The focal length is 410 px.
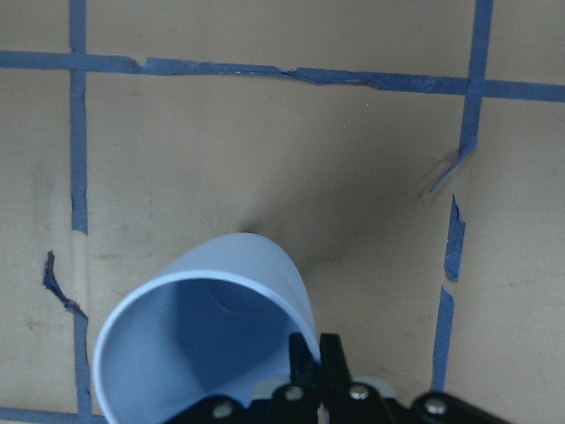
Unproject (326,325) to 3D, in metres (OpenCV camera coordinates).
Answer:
(0.025, 0.075, 0.264)

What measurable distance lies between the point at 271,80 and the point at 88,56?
0.109 metres

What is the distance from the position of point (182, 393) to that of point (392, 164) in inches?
6.60

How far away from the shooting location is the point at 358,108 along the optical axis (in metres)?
0.241

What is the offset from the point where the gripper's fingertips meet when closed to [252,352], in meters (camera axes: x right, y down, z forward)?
(-0.029, 0.014, 0.053)

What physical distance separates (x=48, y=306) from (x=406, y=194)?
241 millimetres

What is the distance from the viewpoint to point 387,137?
244 millimetres

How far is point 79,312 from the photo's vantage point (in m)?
0.267

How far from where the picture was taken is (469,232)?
9.91 inches

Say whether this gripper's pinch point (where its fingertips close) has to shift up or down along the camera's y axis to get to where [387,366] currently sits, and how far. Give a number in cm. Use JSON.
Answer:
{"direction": "down", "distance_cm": 4.3}

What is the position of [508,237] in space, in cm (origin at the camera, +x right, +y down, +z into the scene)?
(13.6, 1.7, 25.2)

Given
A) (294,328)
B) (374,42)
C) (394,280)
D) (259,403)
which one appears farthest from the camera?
(394,280)

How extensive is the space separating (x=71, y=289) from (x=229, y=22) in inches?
7.64

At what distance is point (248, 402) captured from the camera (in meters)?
0.176

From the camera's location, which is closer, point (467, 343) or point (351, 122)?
point (351, 122)

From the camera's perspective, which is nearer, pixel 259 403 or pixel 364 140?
pixel 259 403

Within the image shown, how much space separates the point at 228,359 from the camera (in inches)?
8.13

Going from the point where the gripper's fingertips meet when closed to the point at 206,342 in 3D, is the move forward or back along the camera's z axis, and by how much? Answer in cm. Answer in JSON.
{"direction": "forward", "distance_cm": 5.0}

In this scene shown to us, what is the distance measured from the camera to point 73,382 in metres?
0.275

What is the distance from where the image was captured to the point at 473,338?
0.263m

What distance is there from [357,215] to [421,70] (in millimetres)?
93

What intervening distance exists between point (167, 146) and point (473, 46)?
0.620 feet

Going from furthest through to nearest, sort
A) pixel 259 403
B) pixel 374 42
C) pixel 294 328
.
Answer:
1. pixel 374 42
2. pixel 294 328
3. pixel 259 403

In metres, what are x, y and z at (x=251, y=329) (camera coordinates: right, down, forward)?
(-0.021, 0.067, 0.230)

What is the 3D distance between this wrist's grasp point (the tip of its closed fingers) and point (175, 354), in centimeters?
6.9

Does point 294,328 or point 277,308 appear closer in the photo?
point 294,328

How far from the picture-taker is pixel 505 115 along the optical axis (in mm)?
240
